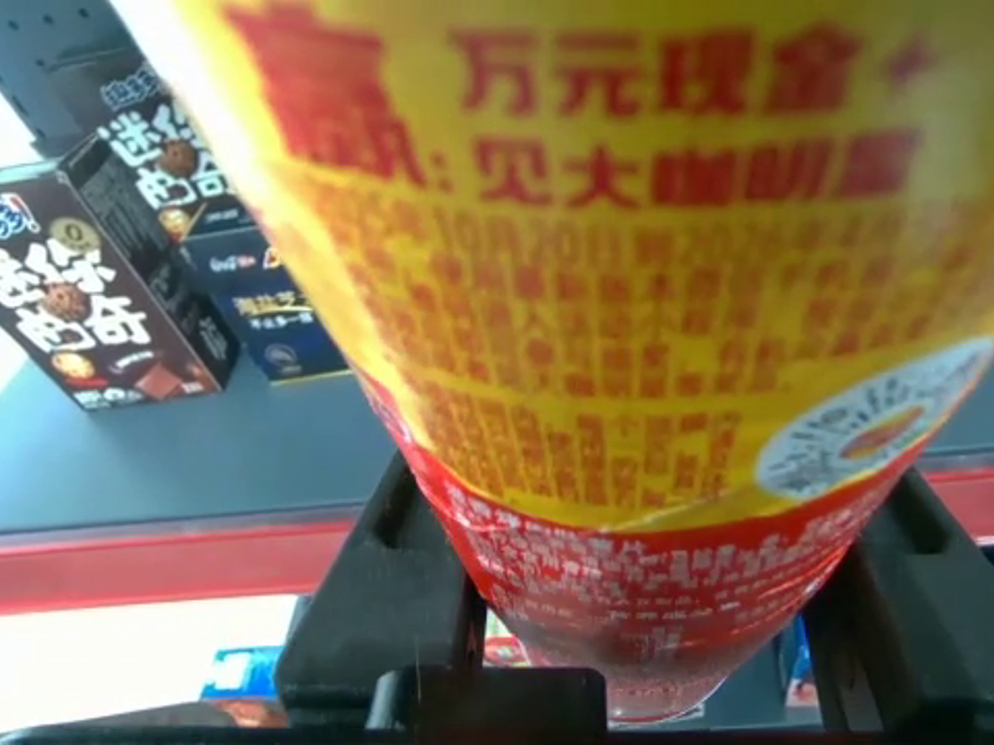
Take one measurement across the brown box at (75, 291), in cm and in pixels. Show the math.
True size ≈ 14.3 cm
Endpoints: (0, 171), (143, 399)
Apparent size = √((143 - 0)² + (399 - 171)²) = 269 px
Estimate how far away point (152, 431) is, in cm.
39.2
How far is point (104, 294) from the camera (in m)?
0.349
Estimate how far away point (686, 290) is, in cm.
3.7
